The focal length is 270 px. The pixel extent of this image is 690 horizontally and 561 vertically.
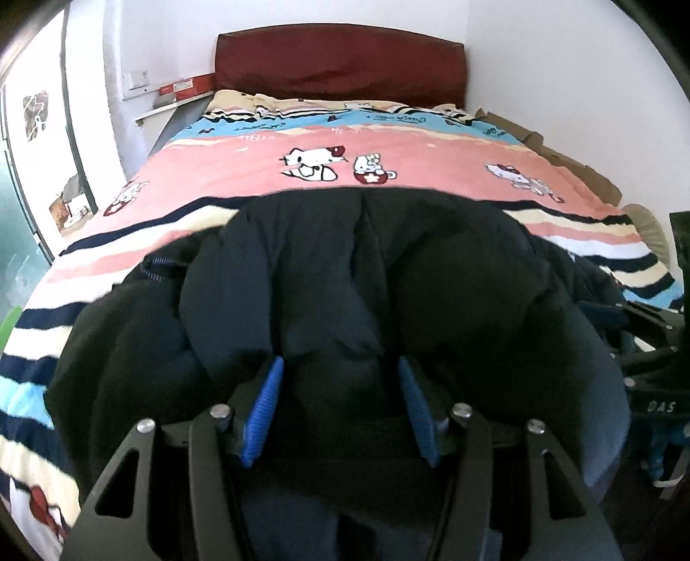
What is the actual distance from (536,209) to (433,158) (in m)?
0.28

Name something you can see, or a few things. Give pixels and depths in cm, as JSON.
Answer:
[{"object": "striped cartoon-cat blanket", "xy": [430, 160], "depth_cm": 56.1}, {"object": "bed", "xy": [242, 177], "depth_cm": 41.1}, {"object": "black puffer jacket", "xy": [345, 276], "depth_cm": 13.5}]

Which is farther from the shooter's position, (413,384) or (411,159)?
(411,159)

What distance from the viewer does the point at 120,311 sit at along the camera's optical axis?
11.9 cm

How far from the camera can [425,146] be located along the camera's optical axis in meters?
0.64

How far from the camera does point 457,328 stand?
0.12 metres

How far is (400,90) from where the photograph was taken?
44.01 inches

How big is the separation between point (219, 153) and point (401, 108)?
0.92m

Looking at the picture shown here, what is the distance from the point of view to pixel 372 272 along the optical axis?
5.37 inches

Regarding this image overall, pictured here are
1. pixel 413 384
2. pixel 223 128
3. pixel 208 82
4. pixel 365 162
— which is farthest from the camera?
pixel 208 82

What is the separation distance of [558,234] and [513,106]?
102.3 centimetres

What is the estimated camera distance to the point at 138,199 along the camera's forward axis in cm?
38.1

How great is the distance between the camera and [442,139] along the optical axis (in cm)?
74.1

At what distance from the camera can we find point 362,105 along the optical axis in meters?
1.07

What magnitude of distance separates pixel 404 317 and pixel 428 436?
6.7 centimetres

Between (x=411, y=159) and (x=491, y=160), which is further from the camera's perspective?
(x=491, y=160)

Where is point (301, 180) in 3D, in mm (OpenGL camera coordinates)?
(-68, 187, -422)

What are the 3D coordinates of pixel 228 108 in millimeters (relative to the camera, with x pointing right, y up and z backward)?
(-524, 847, -943)
